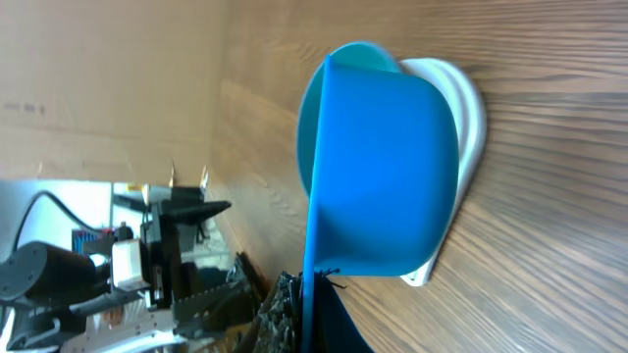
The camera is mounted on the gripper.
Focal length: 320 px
### Please compare the point at <497, 104> and the point at <297, 96> and say which is nearer to the camera.
The point at <497, 104>

### What distance is the point at <231, 27> from the camera at? I need it in cm.
About 97 cm

### depth from camera for the point at <390, 190>
I need it in cm.
About 10 cm

### Distance from the point at <231, 27> to the point at <390, 190>? I need it in cm.
About 101 cm

### How far does the point at <266, 199> lie from the point of view of this shot? I need it in cm.
About 69 cm

